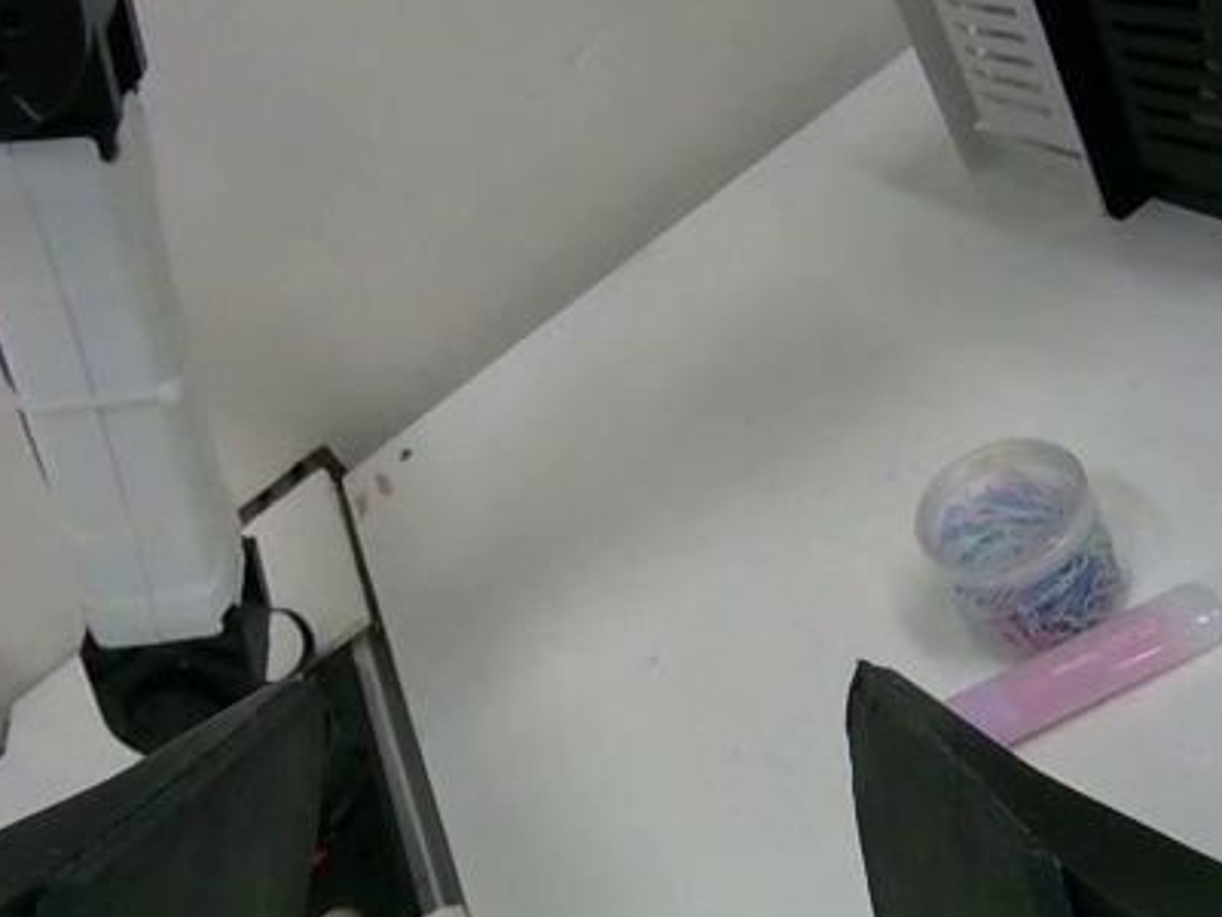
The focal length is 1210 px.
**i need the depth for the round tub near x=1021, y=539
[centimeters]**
40.0 centimeters

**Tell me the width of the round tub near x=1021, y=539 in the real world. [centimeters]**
5.4 centimeters

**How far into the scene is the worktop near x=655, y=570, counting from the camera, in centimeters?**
55.9 centimeters

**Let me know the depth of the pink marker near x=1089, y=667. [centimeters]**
38.9 centimeters

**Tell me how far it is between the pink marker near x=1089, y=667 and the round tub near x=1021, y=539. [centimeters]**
4.7 centimeters

